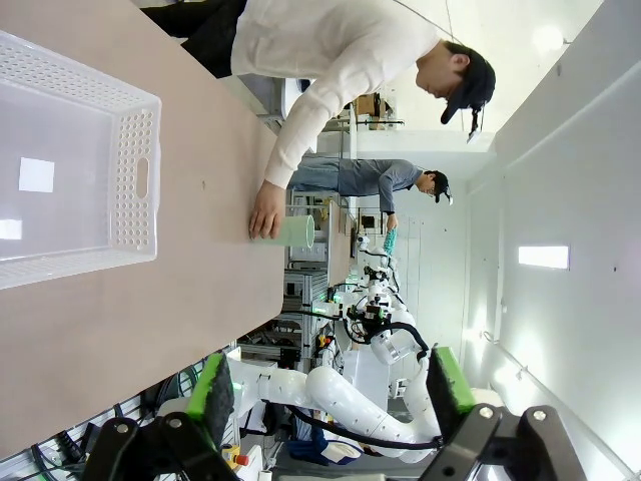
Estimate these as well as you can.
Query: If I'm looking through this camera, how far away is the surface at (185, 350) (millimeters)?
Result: 620
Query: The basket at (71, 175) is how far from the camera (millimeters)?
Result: 358
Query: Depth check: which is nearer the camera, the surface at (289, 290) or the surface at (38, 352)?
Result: surface at (38, 352)
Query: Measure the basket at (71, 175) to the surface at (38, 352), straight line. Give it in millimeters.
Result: 210
